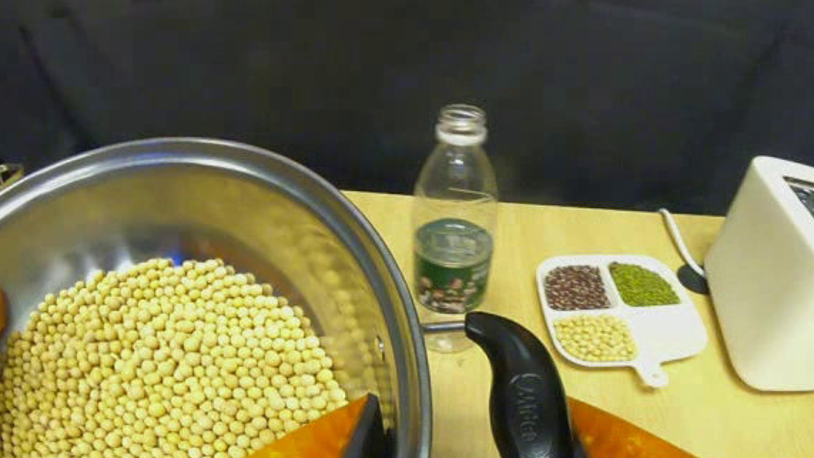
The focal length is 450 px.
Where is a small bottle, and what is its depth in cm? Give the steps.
Pixel: (455, 187)
Edge pixels: (414, 213), (495, 213)
Size in pixels = 495 - 414 = 81 px
Physical size: about 5.5 cm
Distance from the camera = focal length * physical size / size in pixels = 450 * 5.5 / 81 = 30.6 cm
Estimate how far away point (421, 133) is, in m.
0.635
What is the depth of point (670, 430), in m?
0.284
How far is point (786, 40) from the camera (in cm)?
49.7
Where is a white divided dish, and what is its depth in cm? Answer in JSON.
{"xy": [663, 323], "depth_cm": 38.2}
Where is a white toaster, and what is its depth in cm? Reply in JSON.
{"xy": [810, 270], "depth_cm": 26.1}
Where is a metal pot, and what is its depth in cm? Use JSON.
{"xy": [150, 199], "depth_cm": 20.5}
